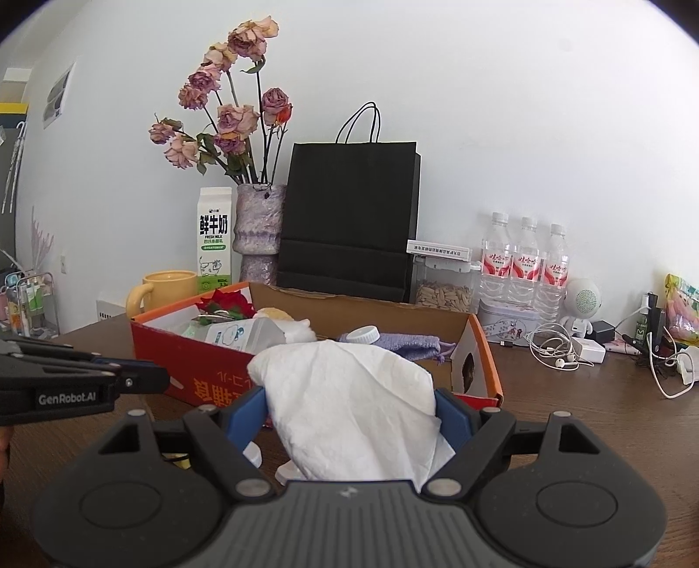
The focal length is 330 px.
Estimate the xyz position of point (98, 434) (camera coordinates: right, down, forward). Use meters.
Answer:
(-0.211, 0.100, 0.198)

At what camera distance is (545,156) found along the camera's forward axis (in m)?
0.525

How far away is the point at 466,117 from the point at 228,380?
2.149 ft

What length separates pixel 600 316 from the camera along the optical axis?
56.0 centimetres

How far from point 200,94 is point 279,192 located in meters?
0.299

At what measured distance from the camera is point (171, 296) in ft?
1.435

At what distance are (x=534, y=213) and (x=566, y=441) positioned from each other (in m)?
0.631

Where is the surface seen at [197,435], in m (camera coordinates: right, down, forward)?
(-0.040, 0.031, 0.074)

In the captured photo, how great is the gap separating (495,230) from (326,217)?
33.1 centimetres

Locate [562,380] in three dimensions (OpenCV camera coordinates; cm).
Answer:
(29.5, 9.1, 37.8)

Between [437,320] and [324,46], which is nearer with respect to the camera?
[437,320]

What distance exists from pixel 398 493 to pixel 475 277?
1.734ft

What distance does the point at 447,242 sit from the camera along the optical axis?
0.635 metres

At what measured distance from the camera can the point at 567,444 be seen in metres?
0.072

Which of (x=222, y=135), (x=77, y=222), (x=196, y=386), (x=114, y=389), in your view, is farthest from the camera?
(x=77, y=222)

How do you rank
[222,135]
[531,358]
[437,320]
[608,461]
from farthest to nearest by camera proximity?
[222,135], [531,358], [437,320], [608,461]

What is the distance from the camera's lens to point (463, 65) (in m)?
0.521

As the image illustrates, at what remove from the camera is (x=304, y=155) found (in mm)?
577

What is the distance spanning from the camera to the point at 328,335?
0.460 m

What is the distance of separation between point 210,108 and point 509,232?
82.0 centimetres

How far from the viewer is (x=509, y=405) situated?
315 millimetres

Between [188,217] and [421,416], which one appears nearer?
[421,416]

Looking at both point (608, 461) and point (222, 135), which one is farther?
point (222, 135)
